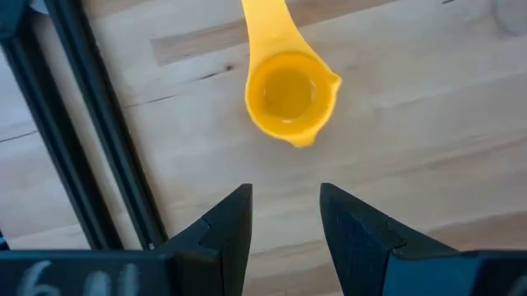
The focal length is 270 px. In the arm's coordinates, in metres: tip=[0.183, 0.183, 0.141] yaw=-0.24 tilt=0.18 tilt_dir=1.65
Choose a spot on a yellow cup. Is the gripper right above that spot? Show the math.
Yellow cup: at (290, 94)
Going straight down, the gripper lands at: (285, 141)
Gap right in the image ~ 0.005 m
Gap up in the image ~ 0.044 m
Image right, in the arm's axes = (cos(yaw), sin(yaw)) = (cos(-0.24), sin(-0.24)) = (0.971, -0.238)
Image up, in the arm's axes = (-sin(yaw), cos(yaw)) = (0.238, 0.971)
Move = gap right * image right + gap up * image up = 0.005 * (0.971, -0.238) + 0.044 * (0.238, 0.971) = (0.015, 0.042) m
Goal = tip + move = (0.183, 0.183) + (0.015, 0.042) = (0.198, 0.225) m
Distance to move = sqrt(0.015**2 + 0.042**2) = 0.045 m
Lined up (within 0.02 m)? 0.045 >= 0.02, so no
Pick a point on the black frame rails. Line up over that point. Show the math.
Black frame rails: at (108, 128)
Going straight down, the gripper lands at: (285, 141)
Gap right in the image ~ -0.165 m
Gap up in the image ~ 0.015 m
Image right, in the arm's axes = (cos(yaw), sin(yaw)) = (cos(-0.24), sin(-0.24)) = (0.971, -0.238)
Image up, in the arm's axes = (-sin(yaw), cos(yaw)) = (0.238, 0.971)
Move = gap right * image right + gap up * image up = -0.165 * (0.971, -0.238) + 0.015 * (0.238, 0.971) = (-0.157, 0.054) m
Goal = tip + move = (0.183, 0.183) + (-0.157, 0.054) = (0.026, 0.237) m
Distance to move = sqrt((-0.157)**2 + 0.054**2) = 0.166 m
Lined up before the move (within 0.02 m)? 0.166 >= 0.02, so no
